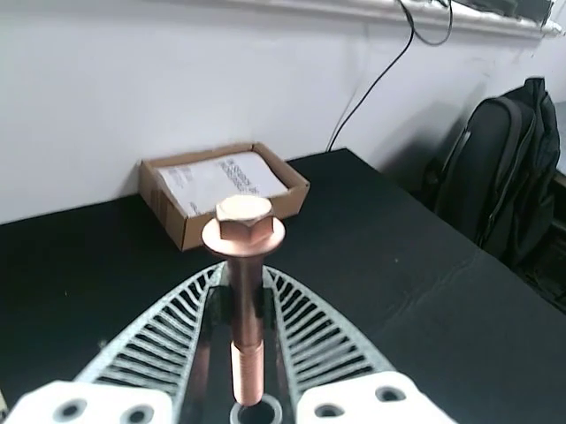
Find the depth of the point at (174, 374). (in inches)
It's roughly 3 in from the lens.
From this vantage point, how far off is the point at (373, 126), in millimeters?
Approximately 781 mm.
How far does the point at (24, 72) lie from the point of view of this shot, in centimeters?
Maybe 36 cm.
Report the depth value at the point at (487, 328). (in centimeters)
About 52 cm.
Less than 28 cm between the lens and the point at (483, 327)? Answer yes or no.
no
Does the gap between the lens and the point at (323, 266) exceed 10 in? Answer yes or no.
yes
